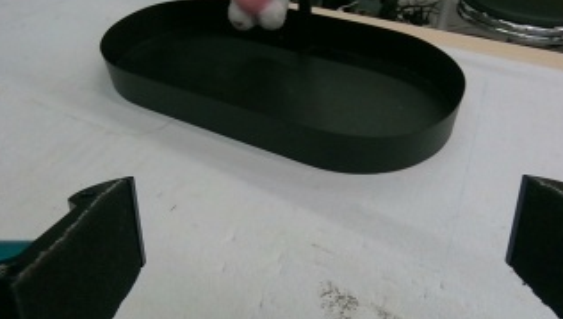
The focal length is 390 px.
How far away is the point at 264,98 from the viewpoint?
305mm

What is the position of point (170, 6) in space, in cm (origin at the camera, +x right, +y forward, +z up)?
(-10.7, 37.9, 14.7)

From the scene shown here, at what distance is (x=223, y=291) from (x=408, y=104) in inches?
7.76

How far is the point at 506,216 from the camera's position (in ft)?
0.697

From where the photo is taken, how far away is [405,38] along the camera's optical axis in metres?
0.320

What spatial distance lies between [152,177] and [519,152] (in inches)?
9.37

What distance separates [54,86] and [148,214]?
0.604ft

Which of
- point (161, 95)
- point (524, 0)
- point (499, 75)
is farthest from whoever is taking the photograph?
point (524, 0)

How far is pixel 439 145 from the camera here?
0.250m

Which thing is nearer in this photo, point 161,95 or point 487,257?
point 487,257

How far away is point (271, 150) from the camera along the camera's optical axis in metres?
0.256

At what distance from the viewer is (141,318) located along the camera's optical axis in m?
0.172

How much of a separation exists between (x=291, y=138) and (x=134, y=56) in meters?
0.204

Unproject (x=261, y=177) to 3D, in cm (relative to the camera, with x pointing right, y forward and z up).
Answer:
(-1.3, 23.9, -1.1)

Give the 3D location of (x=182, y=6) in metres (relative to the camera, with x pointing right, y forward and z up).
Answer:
(-0.096, 0.382, 0.149)

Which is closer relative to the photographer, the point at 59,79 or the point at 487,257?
the point at 487,257

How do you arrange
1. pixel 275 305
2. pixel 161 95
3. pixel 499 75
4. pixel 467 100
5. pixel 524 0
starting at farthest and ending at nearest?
pixel 524 0 > pixel 499 75 > pixel 467 100 > pixel 161 95 > pixel 275 305

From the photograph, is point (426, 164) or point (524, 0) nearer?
point (426, 164)

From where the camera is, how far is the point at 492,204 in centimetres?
22.0

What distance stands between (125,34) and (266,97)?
0.155 m

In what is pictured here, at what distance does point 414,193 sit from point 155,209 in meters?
0.151

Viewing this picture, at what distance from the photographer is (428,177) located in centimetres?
23.7

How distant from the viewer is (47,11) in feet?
1.497
